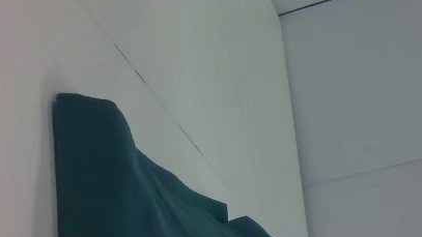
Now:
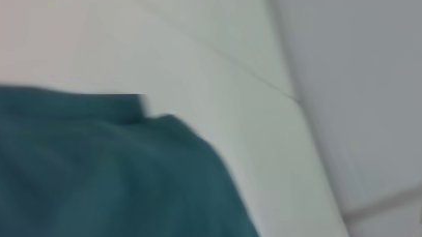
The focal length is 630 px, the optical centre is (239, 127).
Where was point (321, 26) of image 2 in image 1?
[353, 235]
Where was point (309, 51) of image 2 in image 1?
out of view
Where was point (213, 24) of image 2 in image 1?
[264, 208]
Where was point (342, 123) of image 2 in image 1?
out of view
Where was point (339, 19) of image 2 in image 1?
[370, 233]
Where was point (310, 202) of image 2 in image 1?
out of view
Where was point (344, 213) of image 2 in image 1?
out of view
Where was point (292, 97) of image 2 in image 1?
out of view
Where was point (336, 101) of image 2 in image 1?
out of view
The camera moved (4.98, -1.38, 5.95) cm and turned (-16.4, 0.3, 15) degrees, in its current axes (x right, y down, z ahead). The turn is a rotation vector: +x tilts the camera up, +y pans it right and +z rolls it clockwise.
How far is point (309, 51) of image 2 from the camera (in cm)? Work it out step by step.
Match in image 1: out of view, so can't triangulate
Depth by eye ≈ 90.9 cm
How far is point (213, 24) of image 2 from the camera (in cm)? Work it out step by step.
Match in image 1: (264, 208)
Lens distortion: small
Without the rotation = (264, 208) rotated by (16.4, -0.3, -15) degrees = (257, 20)
Parallax in x = 257 - 213 = 44 px
Pixels from centre = 257 - 239 = 18 px
Depth = (focal length × move right - pixels from centre × move ahead) / parallax = (630 × 4.98 - 18 × 5.95) / 44 = (3137.4 - 107.1) / 44 = 3030.3 / 44 = 68.9 cm
